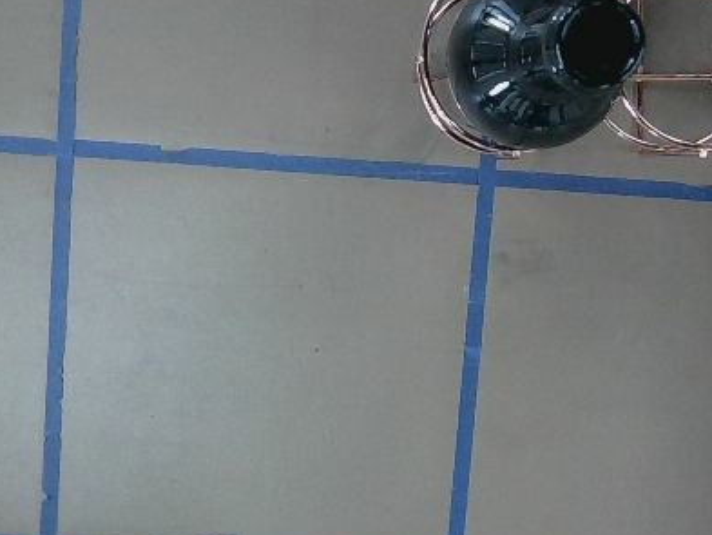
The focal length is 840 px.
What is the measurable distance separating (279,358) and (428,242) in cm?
11.2

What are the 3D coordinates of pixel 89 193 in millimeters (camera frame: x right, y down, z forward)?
(-154, -43, 500)

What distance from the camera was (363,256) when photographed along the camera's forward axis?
495 millimetres

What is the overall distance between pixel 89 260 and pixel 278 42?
16.8 centimetres

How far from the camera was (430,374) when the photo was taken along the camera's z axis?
501 mm

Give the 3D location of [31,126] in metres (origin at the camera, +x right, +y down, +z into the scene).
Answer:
(-0.186, -0.082, 0.498)

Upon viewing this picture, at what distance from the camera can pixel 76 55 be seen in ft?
1.61

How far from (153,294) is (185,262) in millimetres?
27

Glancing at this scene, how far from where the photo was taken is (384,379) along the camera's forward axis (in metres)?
0.50

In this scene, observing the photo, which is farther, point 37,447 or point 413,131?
point 37,447

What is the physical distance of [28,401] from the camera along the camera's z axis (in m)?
0.52

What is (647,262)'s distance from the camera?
0.48 m

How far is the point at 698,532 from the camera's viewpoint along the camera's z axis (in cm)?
50.3

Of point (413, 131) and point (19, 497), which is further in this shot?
point (19, 497)

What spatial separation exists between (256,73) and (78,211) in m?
0.13

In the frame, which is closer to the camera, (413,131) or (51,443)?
(413,131)

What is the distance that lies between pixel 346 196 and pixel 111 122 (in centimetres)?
14.2

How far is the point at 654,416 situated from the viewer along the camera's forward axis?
1.628 ft

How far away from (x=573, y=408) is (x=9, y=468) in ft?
1.11

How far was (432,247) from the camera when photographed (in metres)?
0.49

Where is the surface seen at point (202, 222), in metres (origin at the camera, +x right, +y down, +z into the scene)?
(-0.089, -0.027, 0.498)
